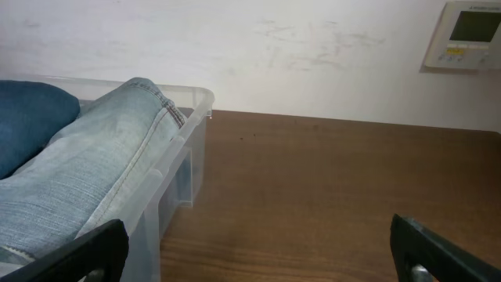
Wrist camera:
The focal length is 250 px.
right shift needed to reach the blue garment at <66, 192>?

No

how far ahead of the gripper tips is the blue garment at <66, 192> along its axis
Tell me briefly.

Approximately 7.7 cm.

